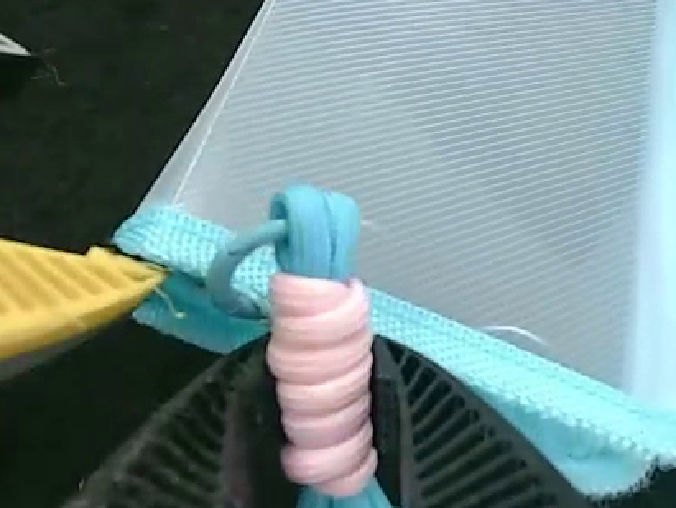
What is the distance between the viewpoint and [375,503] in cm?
12.7

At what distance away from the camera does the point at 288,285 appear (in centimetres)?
12.0

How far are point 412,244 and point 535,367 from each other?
6.1 centimetres

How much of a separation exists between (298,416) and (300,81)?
135 millimetres

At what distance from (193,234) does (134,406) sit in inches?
2.20

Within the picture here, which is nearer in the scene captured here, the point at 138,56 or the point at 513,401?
the point at 513,401

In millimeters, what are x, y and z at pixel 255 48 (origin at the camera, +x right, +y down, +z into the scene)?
(-25, -64, 235)

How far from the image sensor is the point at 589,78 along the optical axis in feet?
0.806

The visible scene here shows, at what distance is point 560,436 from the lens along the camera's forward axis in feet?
0.518

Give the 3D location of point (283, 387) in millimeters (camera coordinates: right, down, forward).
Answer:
(-9, 22, 121)

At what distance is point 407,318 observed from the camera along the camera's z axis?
158 millimetres

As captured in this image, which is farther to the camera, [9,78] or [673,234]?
[673,234]

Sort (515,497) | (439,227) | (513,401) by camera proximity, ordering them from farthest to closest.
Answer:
1. (439,227)
2. (513,401)
3. (515,497)

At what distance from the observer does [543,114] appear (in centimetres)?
23.3

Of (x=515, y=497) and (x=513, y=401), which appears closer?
(x=515, y=497)

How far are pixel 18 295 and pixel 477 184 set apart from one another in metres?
0.142

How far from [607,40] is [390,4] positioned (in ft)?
0.261

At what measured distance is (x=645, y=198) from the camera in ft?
0.768

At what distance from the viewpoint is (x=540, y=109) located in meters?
0.234

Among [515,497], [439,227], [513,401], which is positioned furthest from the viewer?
[439,227]

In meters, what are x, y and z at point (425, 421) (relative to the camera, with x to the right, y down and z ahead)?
(0.013, 0.025, 0.109)

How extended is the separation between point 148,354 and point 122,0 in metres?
0.112

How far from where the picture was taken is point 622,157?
237 mm
